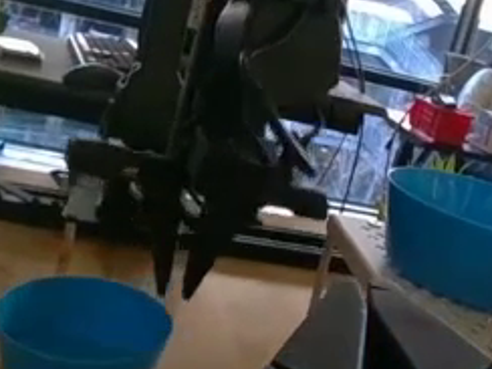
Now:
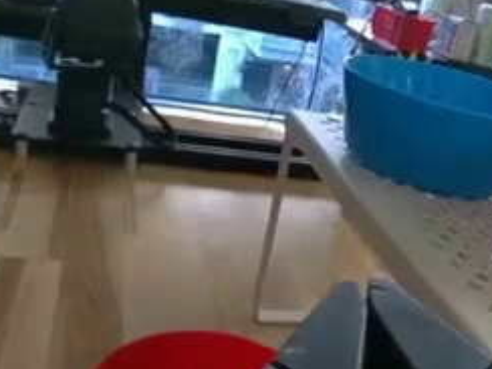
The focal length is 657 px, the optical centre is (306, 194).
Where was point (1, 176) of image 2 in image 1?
[48, 257]
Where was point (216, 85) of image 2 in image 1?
hidden
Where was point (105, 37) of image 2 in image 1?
[156, 126]
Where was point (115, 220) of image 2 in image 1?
hidden
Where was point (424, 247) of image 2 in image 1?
hidden
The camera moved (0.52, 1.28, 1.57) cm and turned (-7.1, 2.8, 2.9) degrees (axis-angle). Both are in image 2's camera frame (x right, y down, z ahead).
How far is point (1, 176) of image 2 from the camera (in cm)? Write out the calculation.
In image 1: (48, 257)
Lens distortion: small
Corrected for the turn = (48, 257) rotated by (7.1, -2.8, -2.9) degrees = (13, 190)
Parallax in y = 190 − 176 = 14 px
Pixels from centre = 190 − 194 = -4 px
Depth = (focal length × move down − pixels from centre × move ahead) / parallax = (657 × 1.28 − (-4) × 1.57) / 14 = (840.96 − (-6.28)) / 14 = 847.24 / 14 = 60.5 cm
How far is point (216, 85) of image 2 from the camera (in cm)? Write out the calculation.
In image 1: hidden, so can't triangulate
Estimated depth ≈ 321.5 cm
